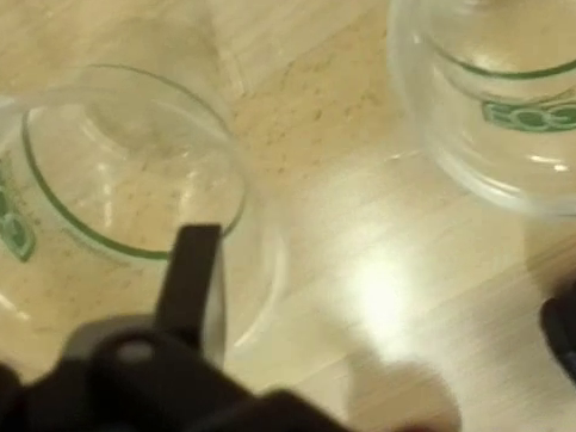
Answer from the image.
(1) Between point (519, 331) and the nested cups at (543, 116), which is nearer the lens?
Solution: The nested cups at (543, 116)
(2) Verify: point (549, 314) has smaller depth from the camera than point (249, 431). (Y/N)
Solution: N
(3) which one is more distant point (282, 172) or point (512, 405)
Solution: Point (512, 405)
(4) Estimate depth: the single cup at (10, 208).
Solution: 336 mm
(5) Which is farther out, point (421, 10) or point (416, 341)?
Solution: Point (416, 341)
